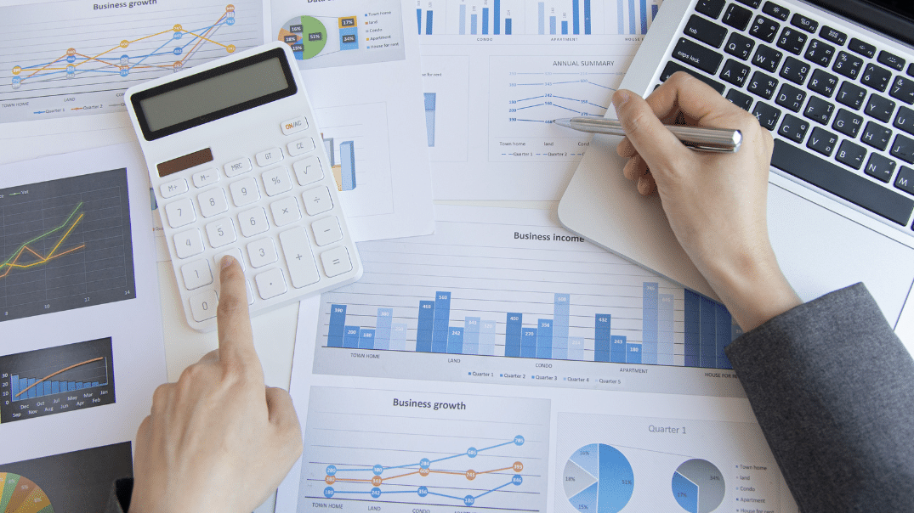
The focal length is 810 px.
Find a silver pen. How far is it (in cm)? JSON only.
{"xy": [678, 131], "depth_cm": 49.9}
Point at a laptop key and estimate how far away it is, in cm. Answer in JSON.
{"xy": [843, 183], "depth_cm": 51.4}
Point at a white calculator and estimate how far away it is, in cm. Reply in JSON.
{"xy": [244, 181], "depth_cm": 53.8}
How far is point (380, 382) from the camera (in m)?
0.526
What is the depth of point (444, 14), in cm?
59.8
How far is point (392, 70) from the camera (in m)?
0.580
